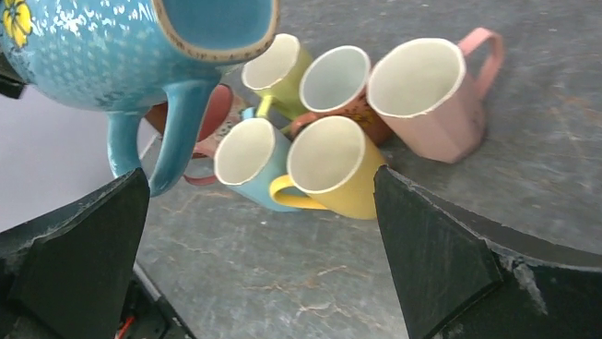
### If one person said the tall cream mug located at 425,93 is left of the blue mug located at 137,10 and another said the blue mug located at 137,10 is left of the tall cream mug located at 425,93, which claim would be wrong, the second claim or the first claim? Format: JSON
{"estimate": "the first claim"}

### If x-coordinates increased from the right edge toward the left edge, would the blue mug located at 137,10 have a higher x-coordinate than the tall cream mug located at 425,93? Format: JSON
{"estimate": "yes"}

